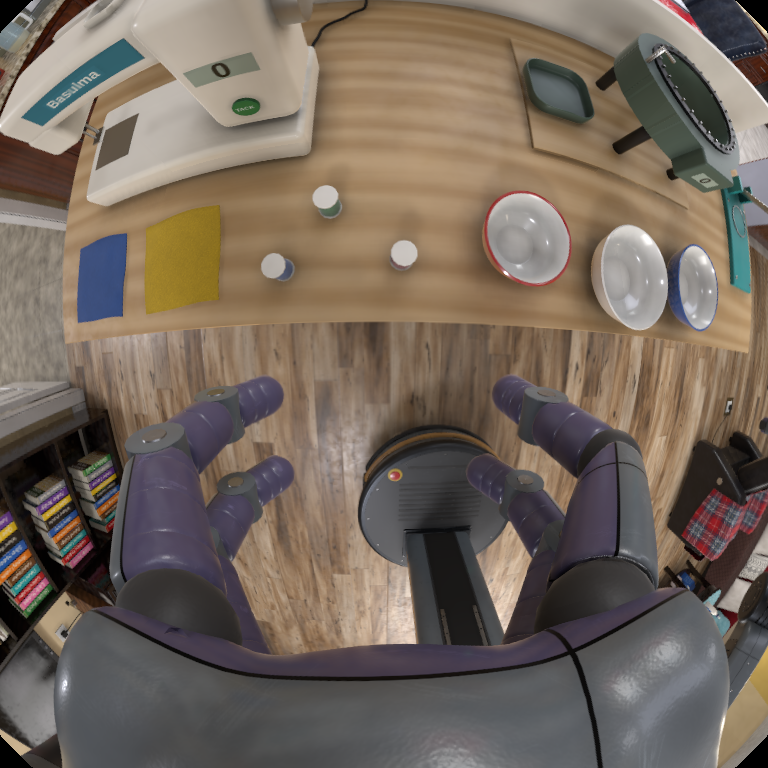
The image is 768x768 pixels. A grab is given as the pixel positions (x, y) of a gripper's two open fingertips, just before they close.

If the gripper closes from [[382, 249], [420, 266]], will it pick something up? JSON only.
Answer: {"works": true}

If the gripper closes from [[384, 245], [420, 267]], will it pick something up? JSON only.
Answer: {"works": true}

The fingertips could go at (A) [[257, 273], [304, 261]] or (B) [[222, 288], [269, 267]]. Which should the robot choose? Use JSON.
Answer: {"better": "A", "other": "finger_hits_object"}

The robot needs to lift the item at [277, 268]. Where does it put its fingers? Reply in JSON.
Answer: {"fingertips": [[272, 287], [289, 250]]}

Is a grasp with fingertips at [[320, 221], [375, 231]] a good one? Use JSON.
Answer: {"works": false, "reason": "slips"}

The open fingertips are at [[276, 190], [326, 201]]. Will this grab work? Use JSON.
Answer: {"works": false, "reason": "finger_hits_object"}

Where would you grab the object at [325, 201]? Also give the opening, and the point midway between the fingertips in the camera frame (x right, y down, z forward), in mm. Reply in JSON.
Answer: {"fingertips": [[310, 214], [347, 197]], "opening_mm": 50, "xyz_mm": [-67, -219, 339]}

